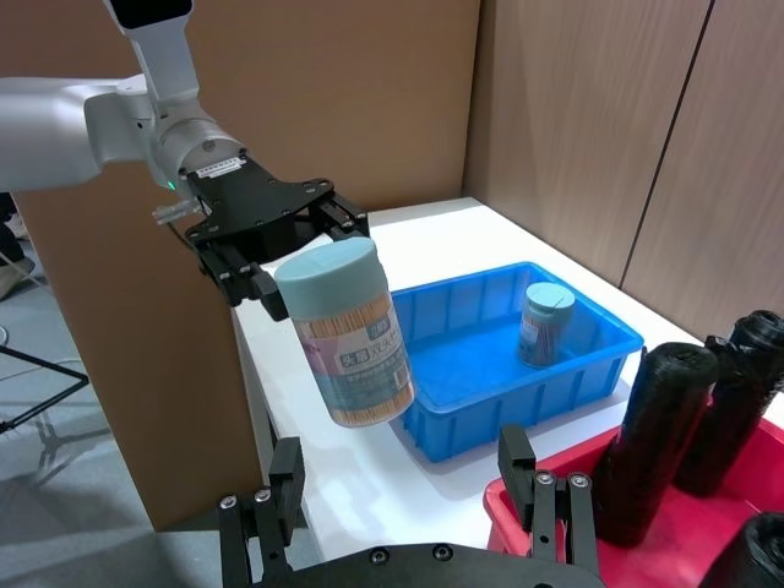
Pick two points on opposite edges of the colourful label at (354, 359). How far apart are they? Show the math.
Actual span: about 4.4 cm
Edges: (312, 371), (403, 347)
Span in pixels = sqrt((403 - 312)^2 + (371 - 347)^2) = 94 px
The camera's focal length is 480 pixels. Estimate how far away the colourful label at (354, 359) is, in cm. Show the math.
Distance from the camera = focal length * actual span / span in pixels = 480 * 4.4 / 94 = 22.5 cm
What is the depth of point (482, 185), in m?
0.91
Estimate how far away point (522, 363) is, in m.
0.53
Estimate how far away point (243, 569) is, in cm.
12.2
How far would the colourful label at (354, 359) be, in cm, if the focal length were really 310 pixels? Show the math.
Distance from the camera = focal length * actual span / span in pixels = 310 * 4.4 / 94 = 14.5 cm
